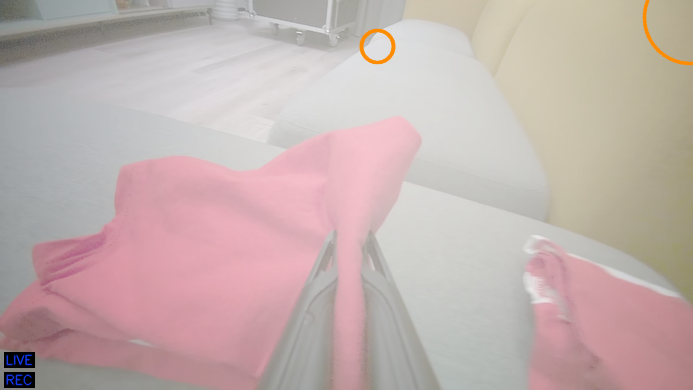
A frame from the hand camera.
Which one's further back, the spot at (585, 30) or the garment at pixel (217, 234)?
the spot at (585, 30)
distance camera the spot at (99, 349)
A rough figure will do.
5 in
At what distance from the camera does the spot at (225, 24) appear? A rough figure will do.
99 in
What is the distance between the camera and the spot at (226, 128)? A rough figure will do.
43 in
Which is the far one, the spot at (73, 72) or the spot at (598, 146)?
the spot at (73, 72)
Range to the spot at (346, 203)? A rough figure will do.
4 in
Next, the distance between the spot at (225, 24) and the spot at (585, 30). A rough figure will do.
116 in
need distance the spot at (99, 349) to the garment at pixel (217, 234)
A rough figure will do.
4 in
